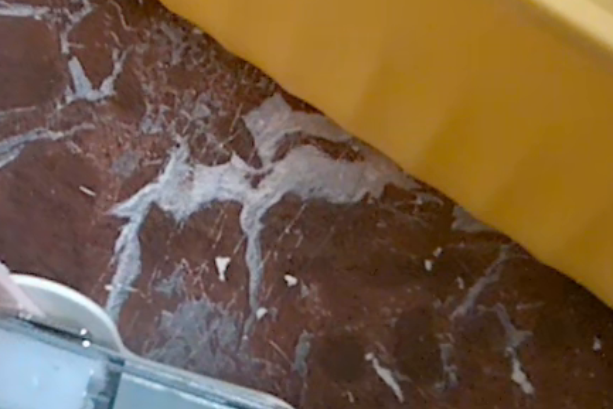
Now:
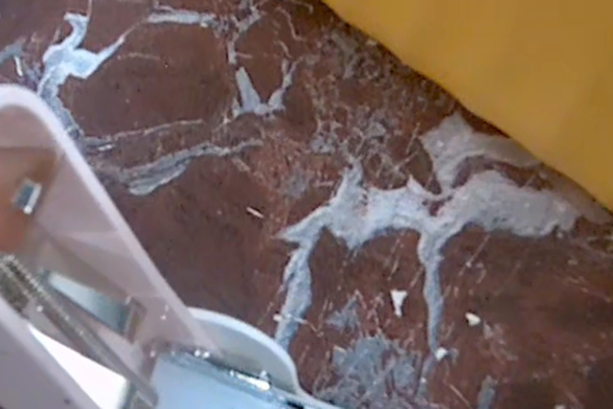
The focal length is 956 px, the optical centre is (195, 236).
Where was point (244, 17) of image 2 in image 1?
[76, 10]
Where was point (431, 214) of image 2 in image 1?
[252, 186]
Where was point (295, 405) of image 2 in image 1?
[115, 360]
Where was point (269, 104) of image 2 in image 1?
[101, 90]
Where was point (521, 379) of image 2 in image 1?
[334, 332]
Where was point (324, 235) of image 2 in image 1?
[153, 210]
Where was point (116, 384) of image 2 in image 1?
out of view
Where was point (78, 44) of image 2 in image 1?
out of view
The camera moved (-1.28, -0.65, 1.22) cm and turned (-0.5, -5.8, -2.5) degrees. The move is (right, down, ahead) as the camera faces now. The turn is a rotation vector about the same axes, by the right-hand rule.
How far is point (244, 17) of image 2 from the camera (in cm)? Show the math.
Match in image 1: (76, 10)
Lens distortion: small, but non-square pixels can throw off triangulation
Estimated depth ≈ 20.0 cm
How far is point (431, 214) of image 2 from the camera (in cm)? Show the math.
Match in image 1: (252, 186)
Lens distortion: small
With the camera's turn undone = (252, 186) rotated by (0.5, 5.8, 2.5) degrees = (352, 182)
Shift in x = 352 - 431 = -79 px
Pixels from centre = 352 - 195 = 157 px
Depth = (focal length * move right - pixels from centre * move ahead) / shift = (956 * (-1.28) - 157 * 1.22) / (-79) = (-1223.68 - 191.54) / (-79) = -1415.22 / (-79) = 17.9 cm
